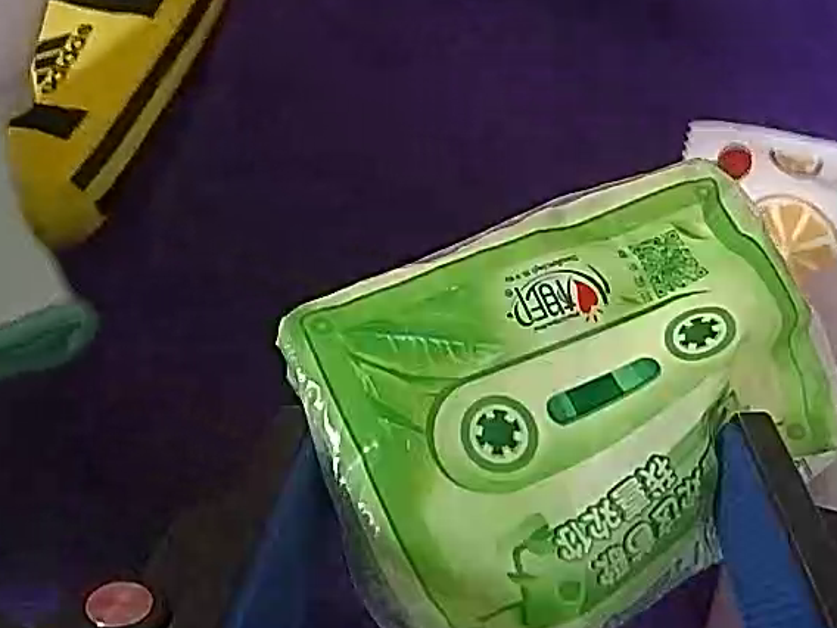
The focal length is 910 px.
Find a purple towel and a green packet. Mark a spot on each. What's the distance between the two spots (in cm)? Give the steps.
Purple towel: pixel (435, 52), depth ≈ 24.9 cm
Green packet: pixel (517, 404), depth ≈ 11.0 cm
Gap in the image plane ≈ 7.0 cm
Depth gap = 24.9 - 11.0 = 13.9 cm
Straight-line distance = sqrt(gap in the image plane^2 + depth gap^2) = sqrt(7.0^2 + 13.9^2) = 15.6 cm
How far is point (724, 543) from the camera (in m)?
0.11
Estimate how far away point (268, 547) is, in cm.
8.7
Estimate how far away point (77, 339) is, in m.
0.15
